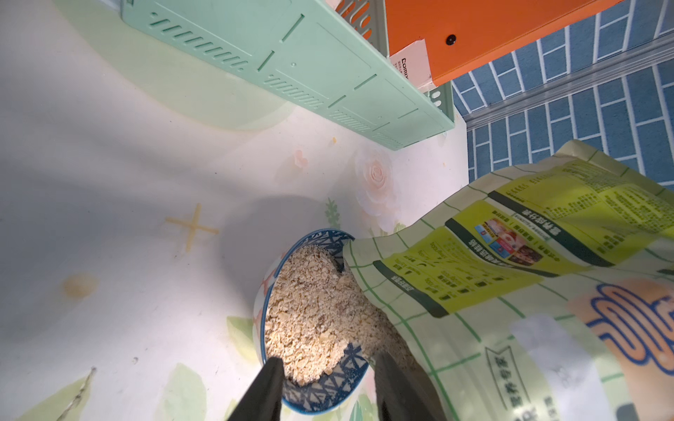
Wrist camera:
1. Between the surface at <265, 373> and the oats at <309, 313>, which is further from where the shot was taken?
The oats at <309, 313>
2. Depth check: which is nearer the camera, the surface at <293, 71> or the surface at <175, 177>?
The surface at <175, 177>
3. I need to know which of the surface at <236, 365> and the surface at <75, 115> is farther from the camera.
The surface at <236, 365>
4. Estimate depth: the surface at <323, 75>. I need it in cm. A rough figure will do. Say it as you would aloud.
Twenty centimetres
5. Depth to the surface at <213, 253>, please. I need it in cm. A rough figure will do. Say it as you would aloud.
Seventeen centimetres
6. Q: distance between the surface at <175, 177> and the oats at <309, 313>? I need it in cm. A rough figure will do. Say it as you would aloud.
Thirteen centimetres
